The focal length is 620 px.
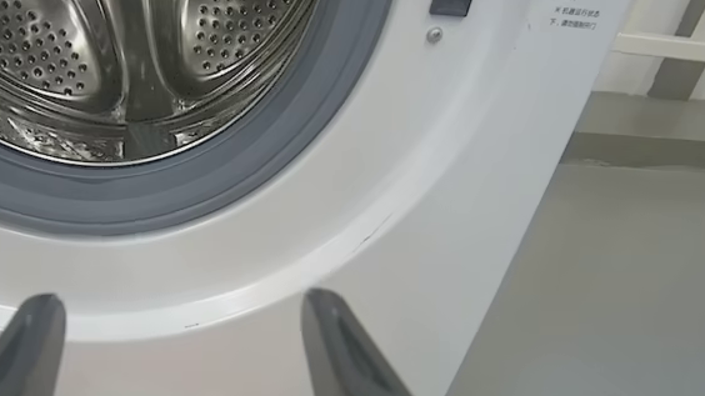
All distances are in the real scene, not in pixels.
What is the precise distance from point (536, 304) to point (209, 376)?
0.60m

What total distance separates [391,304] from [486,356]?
40.5 centimetres

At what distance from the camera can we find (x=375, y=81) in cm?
37.1

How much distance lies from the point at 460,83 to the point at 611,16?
0.268 ft

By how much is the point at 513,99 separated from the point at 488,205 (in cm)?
7.2

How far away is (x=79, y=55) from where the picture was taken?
0.61m

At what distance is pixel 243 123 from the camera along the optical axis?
37.7 cm

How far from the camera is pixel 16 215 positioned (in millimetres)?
344

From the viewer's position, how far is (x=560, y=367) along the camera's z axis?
0.82 m

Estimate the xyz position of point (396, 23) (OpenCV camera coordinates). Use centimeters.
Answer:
(2.3, -9.6, 35.5)

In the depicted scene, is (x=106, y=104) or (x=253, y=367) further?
(x=106, y=104)

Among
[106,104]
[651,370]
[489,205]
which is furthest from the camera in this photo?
[651,370]

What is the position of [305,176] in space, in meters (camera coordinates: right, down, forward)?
(-0.030, -0.013, 0.392)

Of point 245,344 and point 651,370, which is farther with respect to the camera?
point 651,370

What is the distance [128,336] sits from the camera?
398mm

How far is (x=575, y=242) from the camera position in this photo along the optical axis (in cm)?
109.3

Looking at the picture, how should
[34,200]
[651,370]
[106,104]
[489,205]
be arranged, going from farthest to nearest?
1. [651,370]
2. [106,104]
3. [489,205]
4. [34,200]

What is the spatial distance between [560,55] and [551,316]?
0.60 metres

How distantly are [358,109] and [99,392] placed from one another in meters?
0.27

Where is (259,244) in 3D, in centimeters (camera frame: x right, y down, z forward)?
(-6.1, 3.2, 40.7)

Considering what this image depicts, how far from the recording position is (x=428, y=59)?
0.37 meters

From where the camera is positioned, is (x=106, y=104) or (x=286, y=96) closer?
(x=286, y=96)

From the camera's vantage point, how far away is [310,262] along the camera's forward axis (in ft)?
1.37
